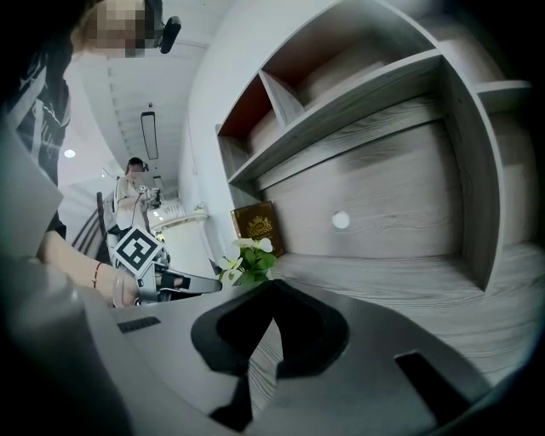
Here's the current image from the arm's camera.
Prompt: What is the distance between the camera and the flowers at (248, 262)? Round it.
Response: approx. 26 cm

Prompt: How much distance lies between the spot at (350, 276) and the flowers at (248, 262), point to point? Round it.
Response: approx. 23 cm

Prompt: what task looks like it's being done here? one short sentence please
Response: someone seems to be using hand-held grippers to handle or arrange things on a wooden shelf unit.

Prompt: In terms of distance to the camera, which is greater: the spot at (324, 196) or the spot at (186, 226)?
Response: the spot at (186, 226)

Prompt: How much more remote from the camera is the spot at (283, 197) than the spot at (306, 172)? Round it.
Response: approx. 9 cm

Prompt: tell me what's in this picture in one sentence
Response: a fisheye view past a gripper's dark jaws shows a pale wood-grain shelf unit with white flowers and a brown book-like object with a gold design, while a person holds another gripper with a black and white marker and someone else stands in the background.

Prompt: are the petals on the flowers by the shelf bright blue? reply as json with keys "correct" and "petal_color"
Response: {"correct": false, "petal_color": "white"}

